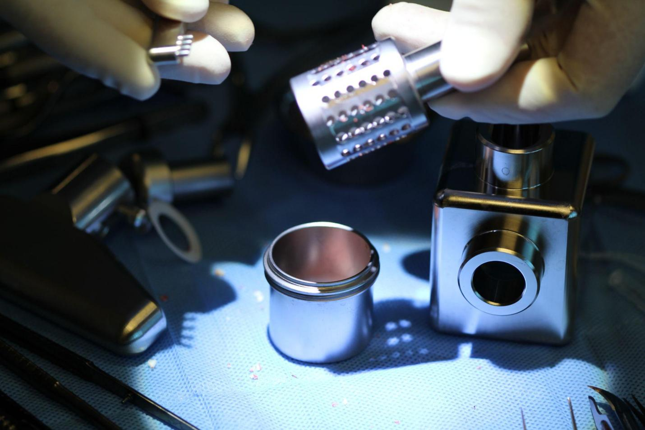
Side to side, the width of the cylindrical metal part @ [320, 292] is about 0.04 meters.
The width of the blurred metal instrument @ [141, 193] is 0.03 meters.
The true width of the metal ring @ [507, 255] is 0.03 meters.
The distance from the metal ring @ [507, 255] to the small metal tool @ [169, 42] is 0.14 meters.
